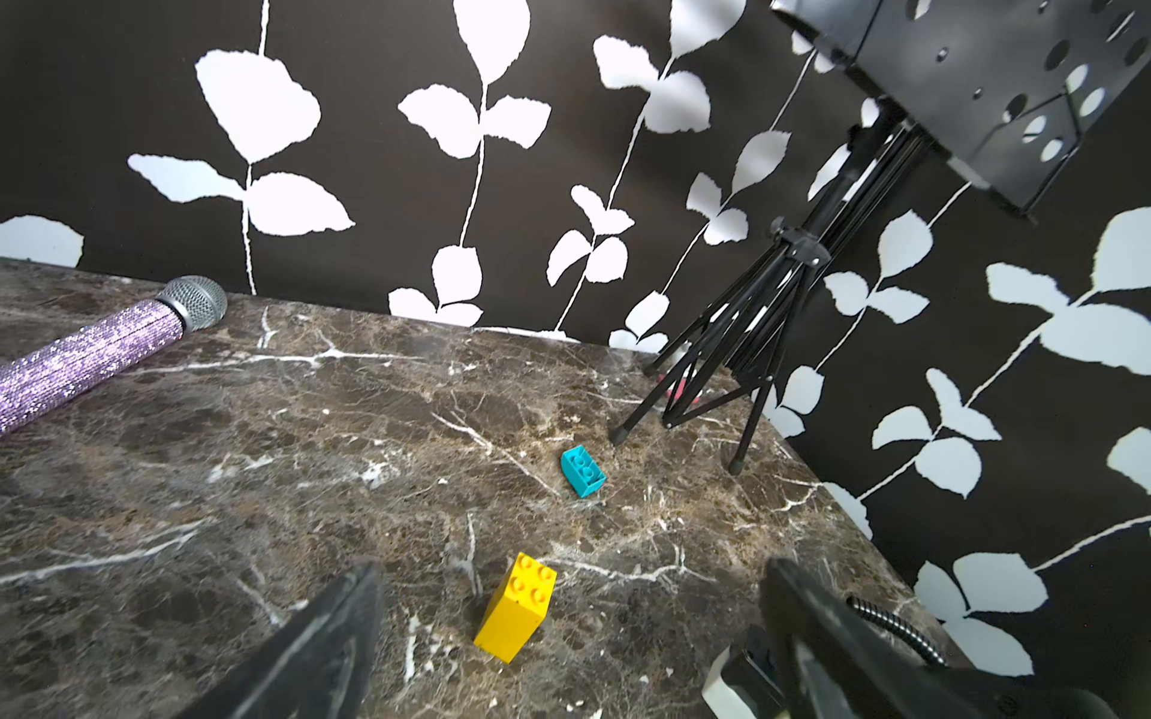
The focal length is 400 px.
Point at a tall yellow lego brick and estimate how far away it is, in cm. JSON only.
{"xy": [517, 607], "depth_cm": 27.2}
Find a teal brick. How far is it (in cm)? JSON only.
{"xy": [582, 472], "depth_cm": 45.9}
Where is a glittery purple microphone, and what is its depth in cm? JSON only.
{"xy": [93, 355], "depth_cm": 31.9}
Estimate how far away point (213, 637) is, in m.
0.254
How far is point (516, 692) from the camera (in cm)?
29.8
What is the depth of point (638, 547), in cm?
44.0
